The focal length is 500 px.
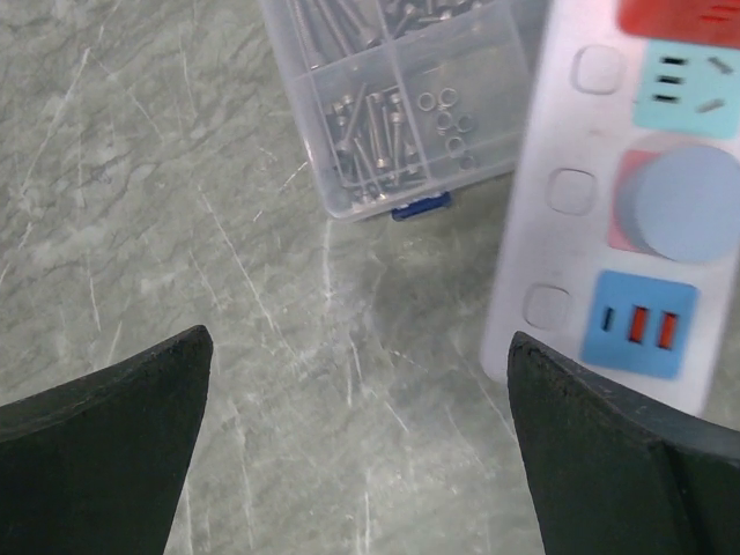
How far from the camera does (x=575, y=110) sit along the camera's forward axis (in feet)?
0.561

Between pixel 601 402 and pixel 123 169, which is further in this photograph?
pixel 123 169

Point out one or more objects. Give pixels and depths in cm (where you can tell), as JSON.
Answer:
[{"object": "white power strip", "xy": [572, 127], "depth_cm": 17.2}, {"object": "round light-blue plug", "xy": [683, 206], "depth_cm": 15.2}, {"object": "clear screw box", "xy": [398, 93]}]

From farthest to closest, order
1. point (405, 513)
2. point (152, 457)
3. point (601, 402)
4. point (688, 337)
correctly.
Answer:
1. point (405, 513)
2. point (688, 337)
3. point (152, 457)
4. point (601, 402)

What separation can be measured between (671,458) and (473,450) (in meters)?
0.208

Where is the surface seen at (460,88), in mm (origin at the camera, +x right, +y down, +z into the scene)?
(45, -94, 246)

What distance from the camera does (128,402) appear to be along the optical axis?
0.329ft

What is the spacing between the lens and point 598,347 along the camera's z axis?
17.4 centimetres

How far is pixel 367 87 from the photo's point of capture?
23.9 centimetres

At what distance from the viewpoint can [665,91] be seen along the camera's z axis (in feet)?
0.543

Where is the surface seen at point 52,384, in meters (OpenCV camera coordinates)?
(-0.191, 0.064, 0.301)

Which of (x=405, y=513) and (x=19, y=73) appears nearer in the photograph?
(x=405, y=513)

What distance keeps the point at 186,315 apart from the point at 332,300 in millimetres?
85

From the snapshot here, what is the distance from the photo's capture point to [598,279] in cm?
17.3

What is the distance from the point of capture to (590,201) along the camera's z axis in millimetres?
172

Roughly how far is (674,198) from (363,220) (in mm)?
148

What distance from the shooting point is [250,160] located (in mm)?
271

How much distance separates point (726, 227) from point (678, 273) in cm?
2.3
